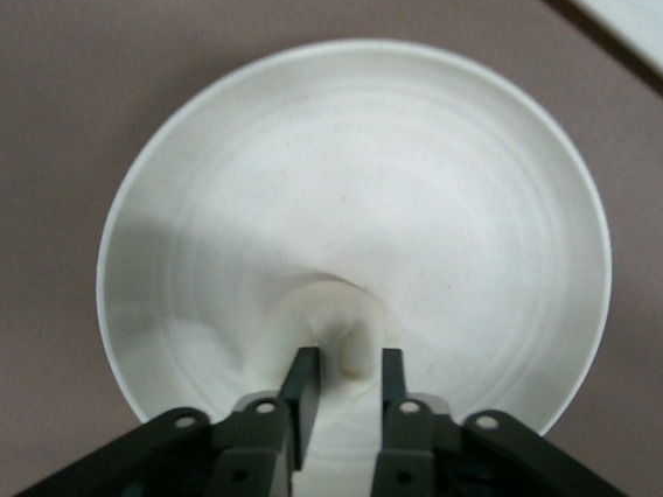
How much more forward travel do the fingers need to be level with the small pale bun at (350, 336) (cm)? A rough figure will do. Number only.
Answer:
1
